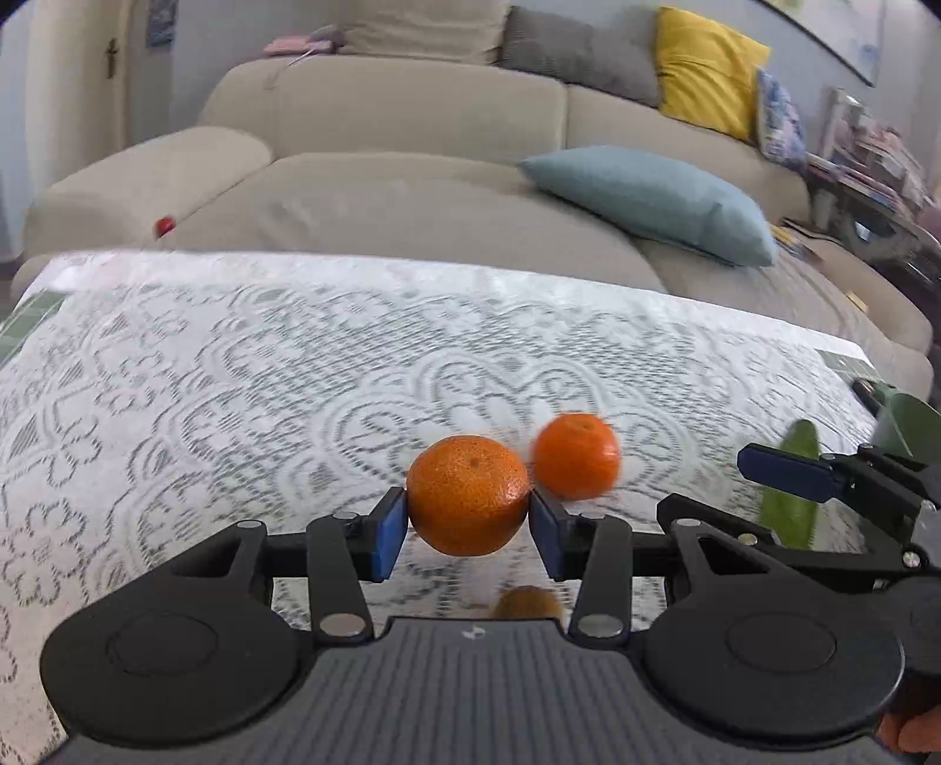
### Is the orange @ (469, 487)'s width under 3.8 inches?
yes

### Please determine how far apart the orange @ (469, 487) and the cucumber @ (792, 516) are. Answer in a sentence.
A straight line from the orange @ (469, 487) to the cucumber @ (792, 516) would be 7.4 inches long.

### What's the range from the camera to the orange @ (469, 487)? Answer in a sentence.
Judging by eye, the orange @ (469, 487) is 5.4 inches from the camera.

